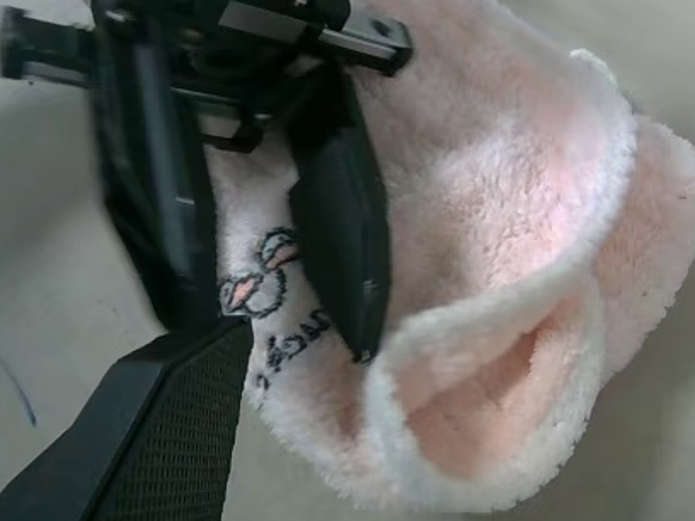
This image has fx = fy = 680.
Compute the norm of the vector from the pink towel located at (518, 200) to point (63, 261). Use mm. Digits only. 159
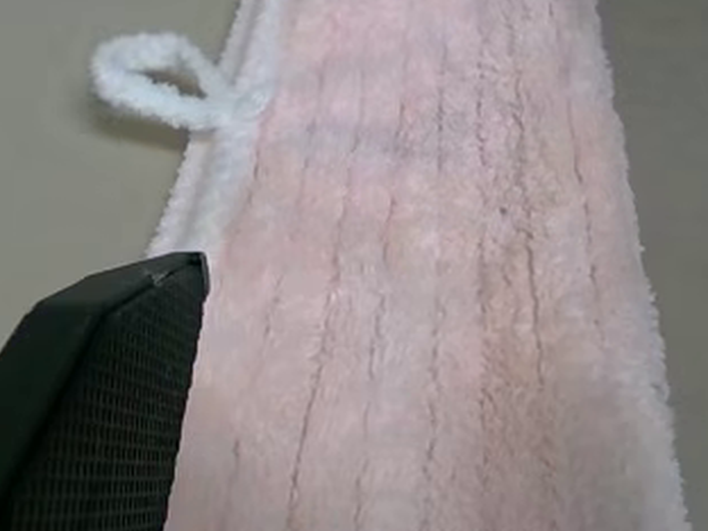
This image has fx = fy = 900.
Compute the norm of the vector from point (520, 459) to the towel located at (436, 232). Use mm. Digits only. 57
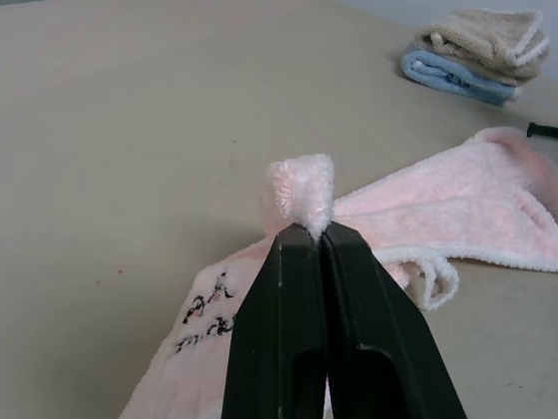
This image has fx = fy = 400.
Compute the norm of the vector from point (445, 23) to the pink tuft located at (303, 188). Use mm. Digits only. 472
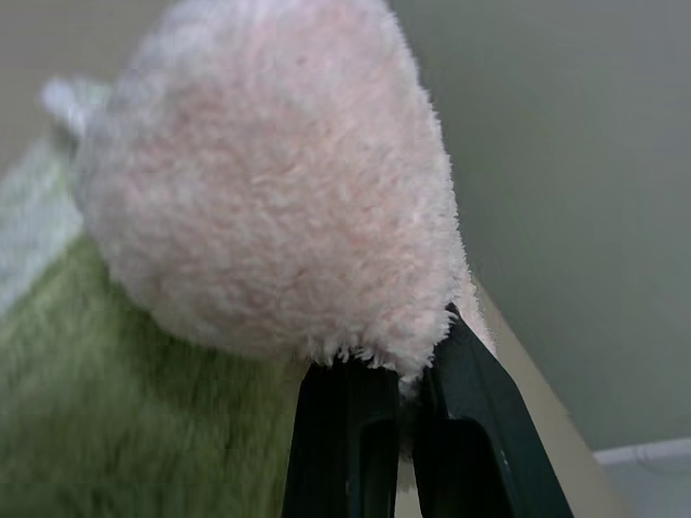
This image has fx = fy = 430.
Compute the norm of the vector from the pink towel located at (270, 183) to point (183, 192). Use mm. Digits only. 12
